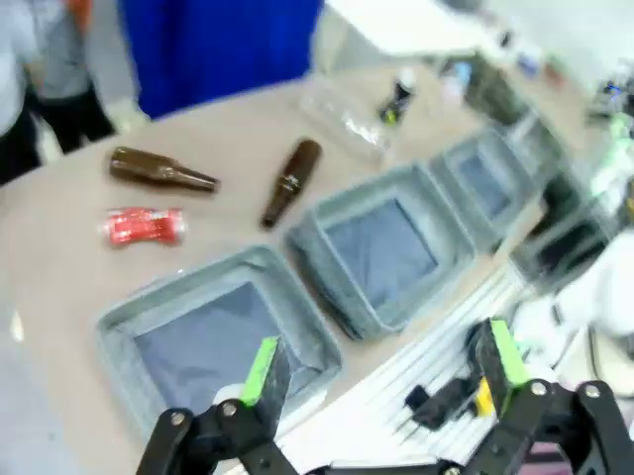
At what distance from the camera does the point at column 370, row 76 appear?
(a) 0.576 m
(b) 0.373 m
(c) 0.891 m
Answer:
c
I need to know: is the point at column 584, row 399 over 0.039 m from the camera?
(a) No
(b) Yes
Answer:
b
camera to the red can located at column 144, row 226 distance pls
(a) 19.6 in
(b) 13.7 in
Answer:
a
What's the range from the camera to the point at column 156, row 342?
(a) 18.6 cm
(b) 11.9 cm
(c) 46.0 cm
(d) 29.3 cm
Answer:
c
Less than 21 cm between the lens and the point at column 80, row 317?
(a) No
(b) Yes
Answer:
a
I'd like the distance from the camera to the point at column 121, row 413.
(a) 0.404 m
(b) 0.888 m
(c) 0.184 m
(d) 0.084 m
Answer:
a
